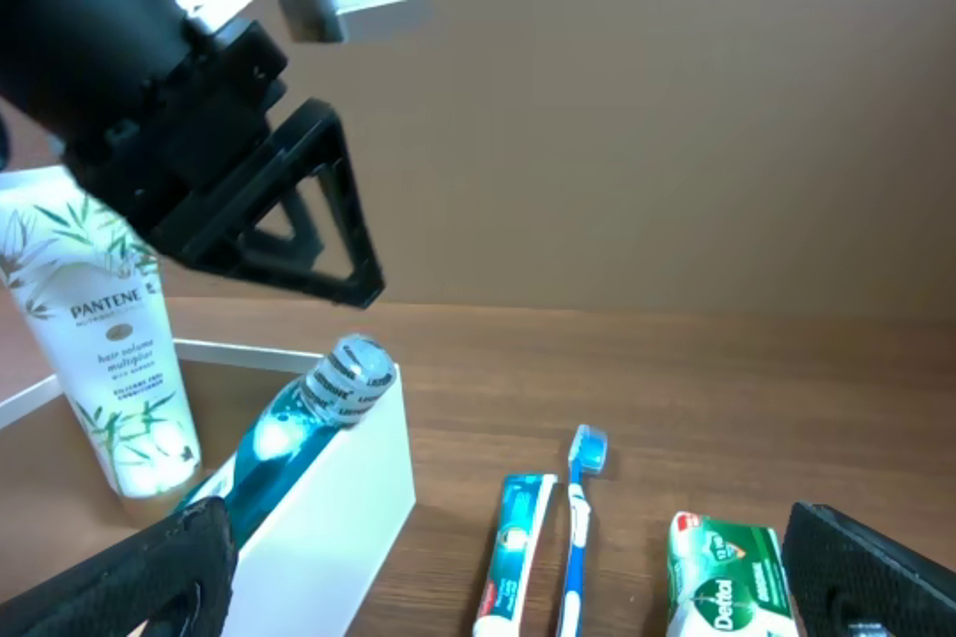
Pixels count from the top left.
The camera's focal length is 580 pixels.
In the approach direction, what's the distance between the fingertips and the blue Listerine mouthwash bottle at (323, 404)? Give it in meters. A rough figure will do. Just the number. 0.14
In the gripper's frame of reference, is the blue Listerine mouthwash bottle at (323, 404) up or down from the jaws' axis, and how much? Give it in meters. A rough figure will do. down 0.07
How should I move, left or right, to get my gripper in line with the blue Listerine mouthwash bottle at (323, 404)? left
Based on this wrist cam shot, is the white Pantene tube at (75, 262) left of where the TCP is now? Yes.
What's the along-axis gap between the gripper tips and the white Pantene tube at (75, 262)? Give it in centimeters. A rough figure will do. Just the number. 19
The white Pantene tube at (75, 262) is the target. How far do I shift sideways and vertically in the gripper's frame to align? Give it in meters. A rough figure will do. left 0.22; down 0.02
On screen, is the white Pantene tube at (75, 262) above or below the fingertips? Above.
